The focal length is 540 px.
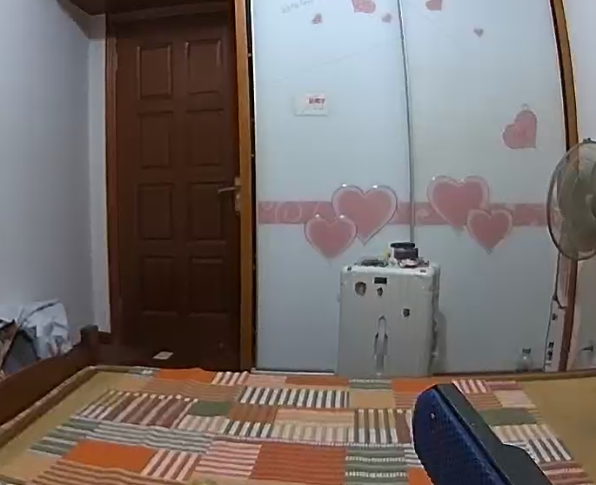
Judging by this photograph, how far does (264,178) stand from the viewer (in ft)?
7.817

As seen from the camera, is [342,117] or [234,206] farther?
[234,206]

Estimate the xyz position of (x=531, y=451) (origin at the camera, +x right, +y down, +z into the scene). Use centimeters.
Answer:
(52.7, 44.1, 103.6)

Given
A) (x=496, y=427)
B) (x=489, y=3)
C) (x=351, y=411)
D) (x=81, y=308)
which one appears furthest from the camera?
(x=81, y=308)

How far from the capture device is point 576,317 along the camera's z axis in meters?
2.011

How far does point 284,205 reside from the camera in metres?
2.382

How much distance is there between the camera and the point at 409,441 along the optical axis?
3.680 ft

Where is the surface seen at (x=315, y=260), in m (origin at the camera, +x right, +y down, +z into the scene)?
(0.078, 0.080, 2.386)

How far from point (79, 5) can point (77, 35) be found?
181 millimetres

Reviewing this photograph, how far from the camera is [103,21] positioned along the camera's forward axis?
2.936m

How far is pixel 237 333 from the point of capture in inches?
116.61

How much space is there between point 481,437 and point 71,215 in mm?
2956

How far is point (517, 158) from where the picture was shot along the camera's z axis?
2.282 meters

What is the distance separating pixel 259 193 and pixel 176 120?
0.892 meters

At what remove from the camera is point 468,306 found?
2331 millimetres

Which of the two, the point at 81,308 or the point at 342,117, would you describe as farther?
the point at 81,308

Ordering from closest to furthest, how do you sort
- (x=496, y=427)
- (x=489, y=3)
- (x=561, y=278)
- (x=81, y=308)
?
(x=496, y=427) < (x=561, y=278) < (x=489, y=3) < (x=81, y=308)

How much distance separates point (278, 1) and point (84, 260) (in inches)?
69.96

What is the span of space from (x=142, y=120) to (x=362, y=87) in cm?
134.8

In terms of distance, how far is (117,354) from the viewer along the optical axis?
295.4 centimetres

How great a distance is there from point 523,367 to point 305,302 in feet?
3.545

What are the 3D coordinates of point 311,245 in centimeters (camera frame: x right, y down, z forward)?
(6.2, 1.5, 238.3)
